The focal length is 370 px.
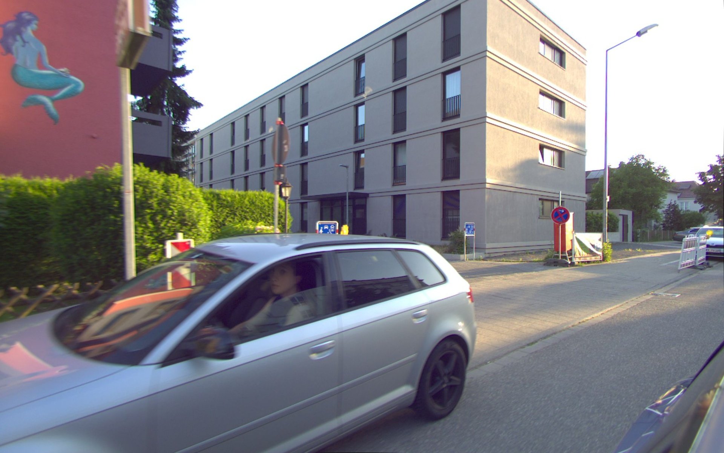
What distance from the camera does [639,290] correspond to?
850 centimetres

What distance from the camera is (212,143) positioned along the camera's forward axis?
43447 millimetres

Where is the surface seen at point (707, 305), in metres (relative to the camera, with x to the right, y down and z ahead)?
(6.37, 1.46, 6.81)

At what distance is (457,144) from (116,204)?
19580mm

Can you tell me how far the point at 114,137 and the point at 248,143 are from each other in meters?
26.1

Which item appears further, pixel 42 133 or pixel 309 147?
pixel 309 147

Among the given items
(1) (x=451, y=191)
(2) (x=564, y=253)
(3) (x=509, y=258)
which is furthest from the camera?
(1) (x=451, y=191)

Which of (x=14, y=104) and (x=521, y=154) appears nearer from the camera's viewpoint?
(x=14, y=104)

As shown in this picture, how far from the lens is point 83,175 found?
5803 millimetres

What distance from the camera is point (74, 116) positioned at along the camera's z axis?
9810 millimetres

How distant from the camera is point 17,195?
6345 millimetres

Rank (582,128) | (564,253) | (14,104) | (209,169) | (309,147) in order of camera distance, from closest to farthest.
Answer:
(14,104), (564,253), (582,128), (309,147), (209,169)

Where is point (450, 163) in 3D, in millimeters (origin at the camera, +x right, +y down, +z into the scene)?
(4596, -2813, 18544)

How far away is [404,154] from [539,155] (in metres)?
7.16

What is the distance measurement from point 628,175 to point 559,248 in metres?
34.4

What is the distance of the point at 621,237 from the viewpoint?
2939cm

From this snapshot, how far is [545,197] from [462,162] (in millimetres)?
6646

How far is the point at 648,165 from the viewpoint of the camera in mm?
40352

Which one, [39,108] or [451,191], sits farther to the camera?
[451,191]

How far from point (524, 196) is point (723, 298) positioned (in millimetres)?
12032

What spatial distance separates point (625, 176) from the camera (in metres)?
40.5

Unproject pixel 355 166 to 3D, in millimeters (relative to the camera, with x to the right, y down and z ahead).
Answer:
(-84, -3463, 24158)

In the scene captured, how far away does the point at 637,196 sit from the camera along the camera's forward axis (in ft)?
130
